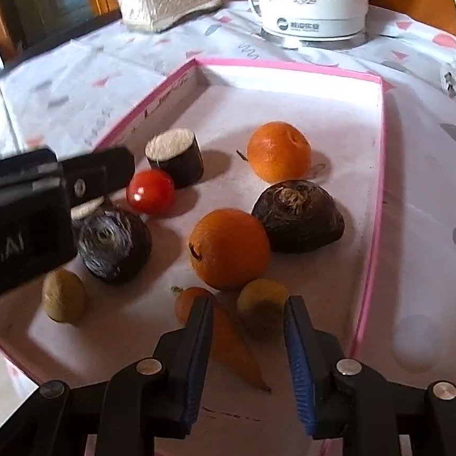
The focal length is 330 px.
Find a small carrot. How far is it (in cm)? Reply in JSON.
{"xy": [229, 348], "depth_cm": 13.2}
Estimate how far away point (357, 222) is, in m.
0.19
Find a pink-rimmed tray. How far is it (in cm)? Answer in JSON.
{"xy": [247, 444], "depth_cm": 11.5}
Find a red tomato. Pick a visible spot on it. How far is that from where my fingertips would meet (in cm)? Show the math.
Where the fingertips would meet: pixel (250, 308), depth ~ 12.9 cm
Red tomato: pixel (150, 194), depth ~ 18.6 cm
Ahead = object depth - fingertip depth = 18.6 - 12.9 = 5.7 cm
Right of the fingertips ~ -5.9 cm
Down from the fingertips ~ -5.1 cm
Distance = sqrt(ahead**2 + right**2 + down**2) = sqrt(5.7**2 + (-5.9)**2 + (-5.1)**2) = 9.7 cm
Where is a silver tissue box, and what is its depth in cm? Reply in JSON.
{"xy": [153, 1], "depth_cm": 44.1}
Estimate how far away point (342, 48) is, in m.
0.37
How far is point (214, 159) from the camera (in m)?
0.23
